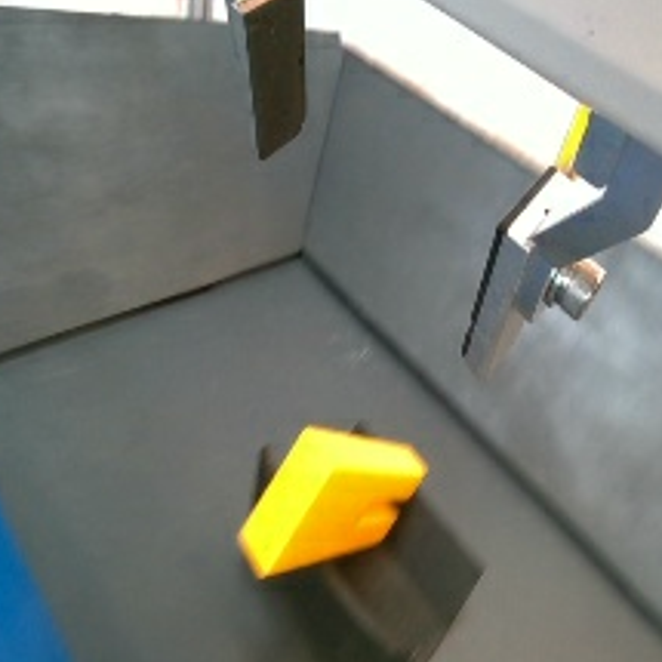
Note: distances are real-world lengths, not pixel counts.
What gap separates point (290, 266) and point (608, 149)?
0.491 m

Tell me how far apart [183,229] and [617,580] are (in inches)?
17.70

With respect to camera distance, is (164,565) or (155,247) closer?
(164,565)

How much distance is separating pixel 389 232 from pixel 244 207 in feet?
0.526

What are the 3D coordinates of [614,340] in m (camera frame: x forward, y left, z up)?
(0.427, -0.255, -0.006)

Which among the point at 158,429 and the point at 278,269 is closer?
the point at 158,429

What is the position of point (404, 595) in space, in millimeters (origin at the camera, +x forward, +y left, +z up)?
(328, -50, -135)

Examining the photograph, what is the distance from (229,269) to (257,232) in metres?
0.049

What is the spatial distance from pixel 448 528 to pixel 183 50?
1.387 feet

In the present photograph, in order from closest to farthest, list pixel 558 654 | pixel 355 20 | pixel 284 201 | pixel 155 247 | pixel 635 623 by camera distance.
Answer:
pixel 558 654 → pixel 635 623 → pixel 155 247 → pixel 284 201 → pixel 355 20

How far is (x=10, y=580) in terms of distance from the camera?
236mm

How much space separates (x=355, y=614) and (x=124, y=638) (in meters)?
0.135

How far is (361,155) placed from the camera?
57.9cm

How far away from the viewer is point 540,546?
392 mm

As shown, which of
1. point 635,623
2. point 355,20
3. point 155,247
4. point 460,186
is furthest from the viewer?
point 355,20

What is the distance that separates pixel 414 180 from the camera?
0.544 meters

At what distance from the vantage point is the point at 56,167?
0.408 metres

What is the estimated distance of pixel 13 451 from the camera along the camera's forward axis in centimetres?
33.6

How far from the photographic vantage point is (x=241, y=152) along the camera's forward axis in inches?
20.75

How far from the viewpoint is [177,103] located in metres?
0.481

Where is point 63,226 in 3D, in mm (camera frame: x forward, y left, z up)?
(408, 227, 67)

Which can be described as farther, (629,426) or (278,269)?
(278,269)

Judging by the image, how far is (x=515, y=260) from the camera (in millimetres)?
100
